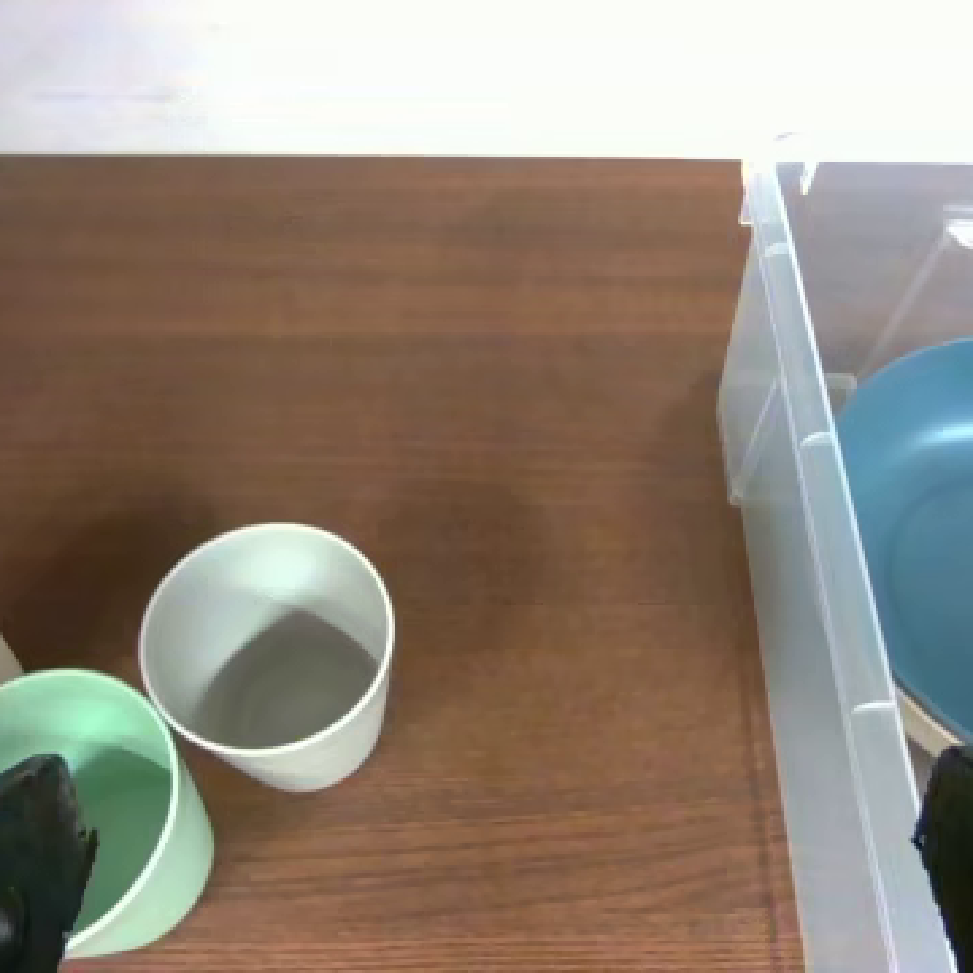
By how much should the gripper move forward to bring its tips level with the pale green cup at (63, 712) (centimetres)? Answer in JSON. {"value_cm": 14.4}
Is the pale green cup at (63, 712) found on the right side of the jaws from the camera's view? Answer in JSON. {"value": false}
